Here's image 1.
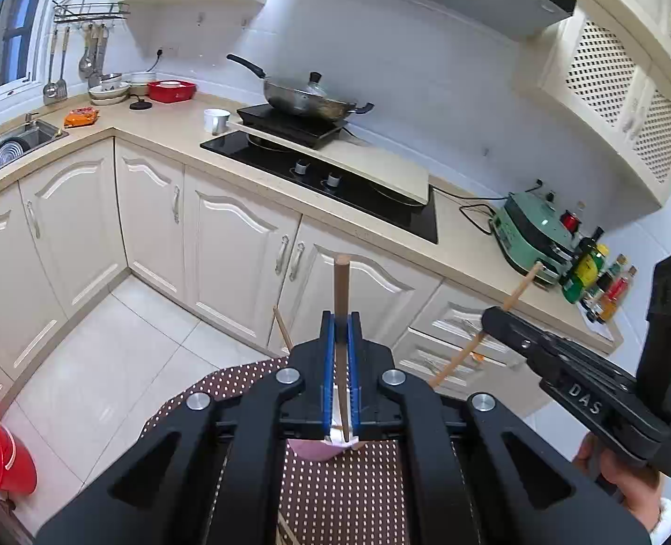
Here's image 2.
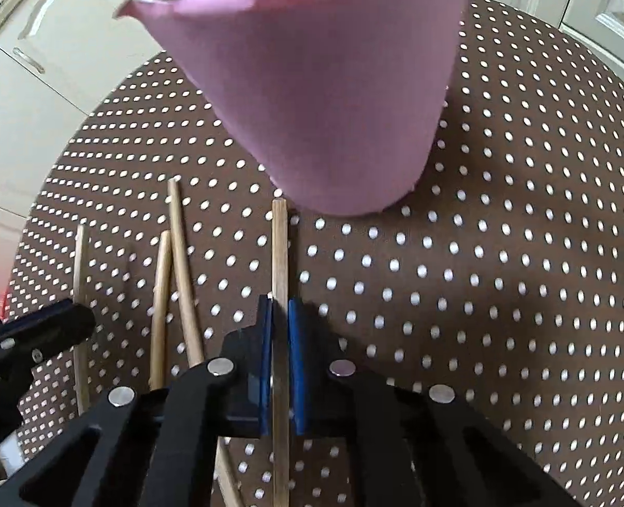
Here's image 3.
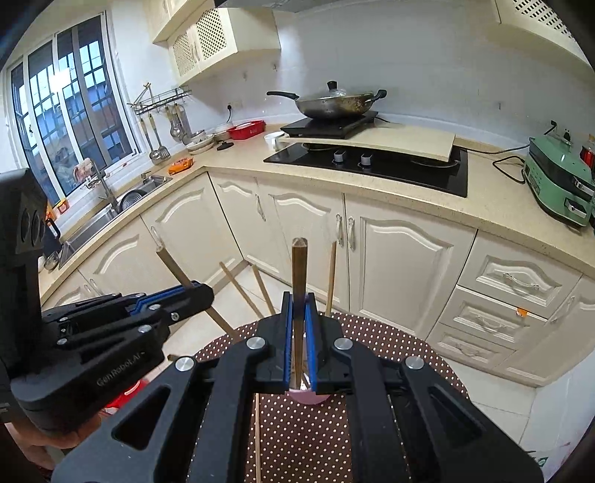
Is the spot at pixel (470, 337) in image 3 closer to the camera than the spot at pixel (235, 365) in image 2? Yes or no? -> no
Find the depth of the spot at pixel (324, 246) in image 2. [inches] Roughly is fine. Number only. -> 5
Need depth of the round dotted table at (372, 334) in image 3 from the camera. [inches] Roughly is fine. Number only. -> 14
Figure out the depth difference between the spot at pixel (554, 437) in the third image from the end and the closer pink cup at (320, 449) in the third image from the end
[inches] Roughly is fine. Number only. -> 20
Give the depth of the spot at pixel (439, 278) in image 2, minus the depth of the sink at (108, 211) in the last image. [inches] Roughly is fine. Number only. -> -36
